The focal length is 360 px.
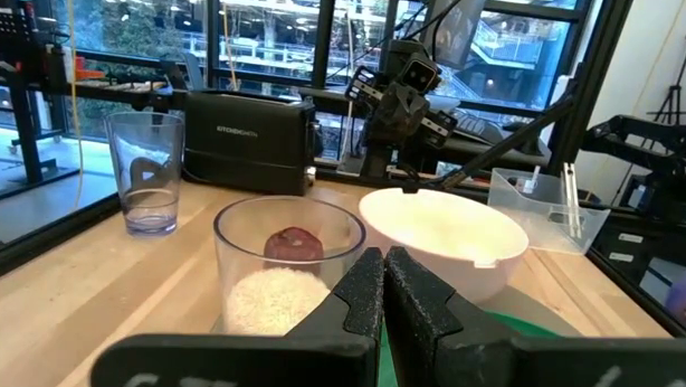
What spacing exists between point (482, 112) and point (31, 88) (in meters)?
3.506

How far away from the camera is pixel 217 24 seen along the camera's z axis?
3244 mm

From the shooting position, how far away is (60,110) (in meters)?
3.190

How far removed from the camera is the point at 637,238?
0.726 meters

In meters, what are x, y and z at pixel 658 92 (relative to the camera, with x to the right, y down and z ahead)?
(2.602, -0.833, 2.941)

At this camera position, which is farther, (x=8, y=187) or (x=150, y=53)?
(x=150, y=53)

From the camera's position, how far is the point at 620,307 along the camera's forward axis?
445mm

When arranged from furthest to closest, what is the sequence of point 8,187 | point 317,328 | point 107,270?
point 8,187
point 107,270
point 317,328

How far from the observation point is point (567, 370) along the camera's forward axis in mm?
35

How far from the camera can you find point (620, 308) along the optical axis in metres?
0.442

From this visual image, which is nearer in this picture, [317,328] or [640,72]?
[317,328]

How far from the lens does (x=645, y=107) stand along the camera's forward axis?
299.4 cm

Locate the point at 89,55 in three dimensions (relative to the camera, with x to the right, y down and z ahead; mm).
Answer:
(-2360, -1286, 3364)

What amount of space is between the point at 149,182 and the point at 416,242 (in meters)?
0.344

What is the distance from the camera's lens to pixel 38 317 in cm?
30.9

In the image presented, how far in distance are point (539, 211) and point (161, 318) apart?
0.530 m

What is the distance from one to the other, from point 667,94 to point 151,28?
4470mm

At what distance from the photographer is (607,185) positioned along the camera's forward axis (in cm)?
322.4

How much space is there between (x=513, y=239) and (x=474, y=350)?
1.284 feet

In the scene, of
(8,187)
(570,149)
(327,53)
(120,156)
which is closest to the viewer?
(120,156)

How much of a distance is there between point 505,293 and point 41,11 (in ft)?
9.135

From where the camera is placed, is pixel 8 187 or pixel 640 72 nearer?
pixel 8 187

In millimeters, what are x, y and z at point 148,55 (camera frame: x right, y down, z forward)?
(-1802, -1275, 3339)
